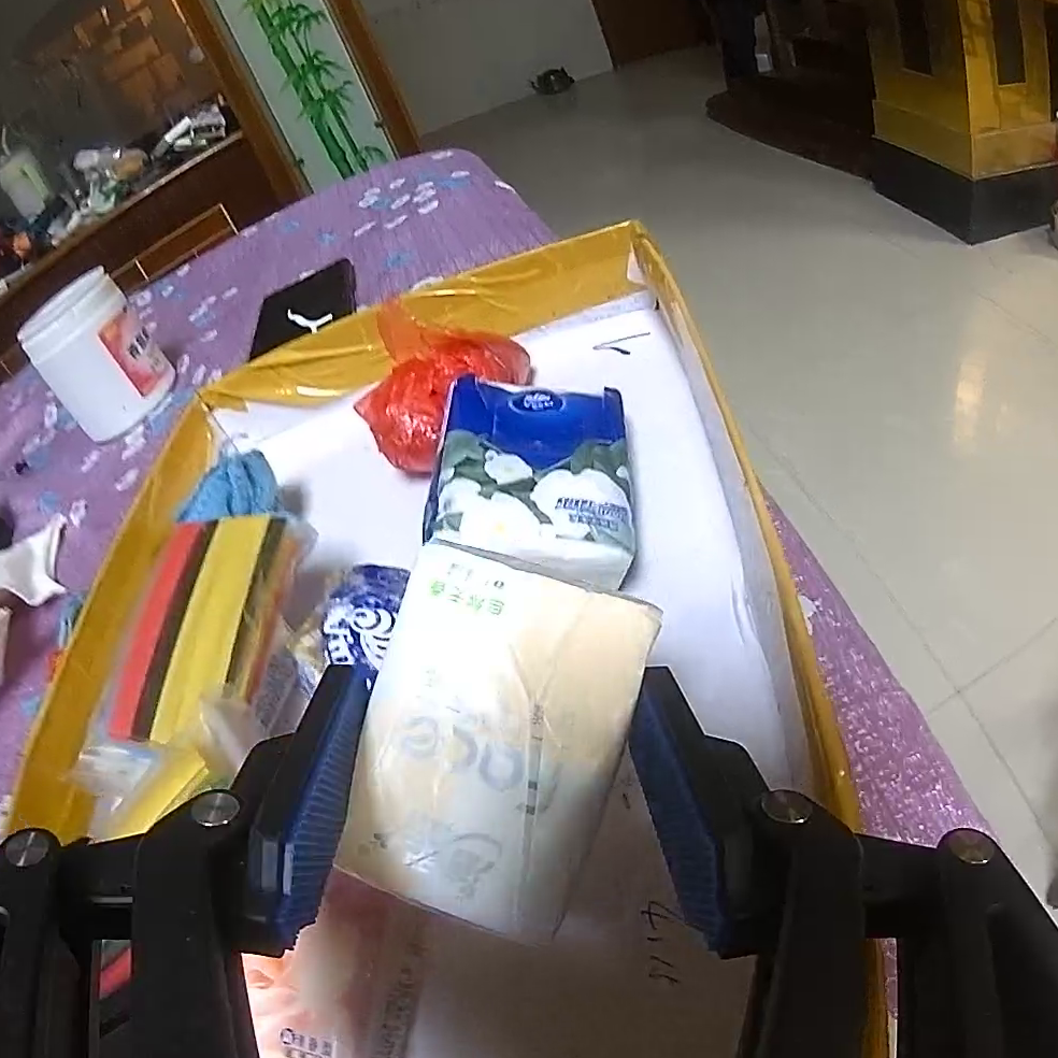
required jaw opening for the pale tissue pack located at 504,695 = 4.4cm
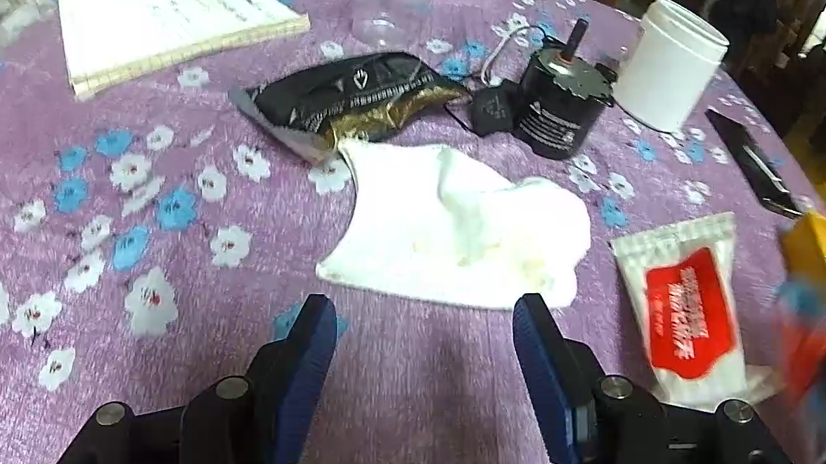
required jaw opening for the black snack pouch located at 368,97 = 4.4cm
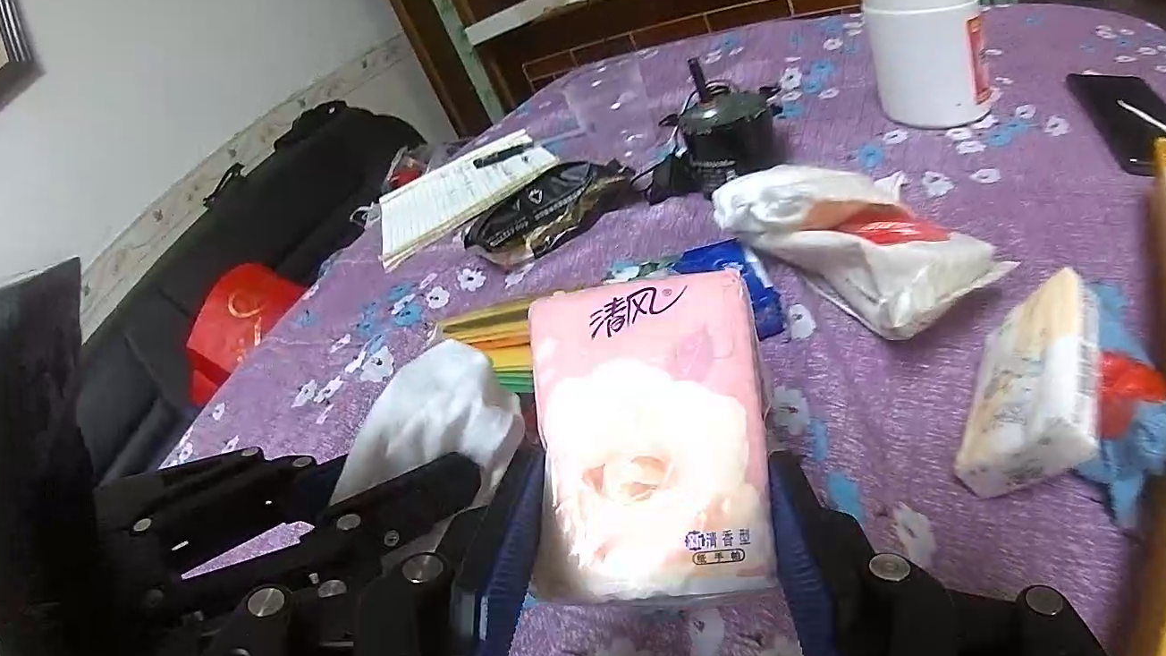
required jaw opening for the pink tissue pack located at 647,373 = 4.7cm
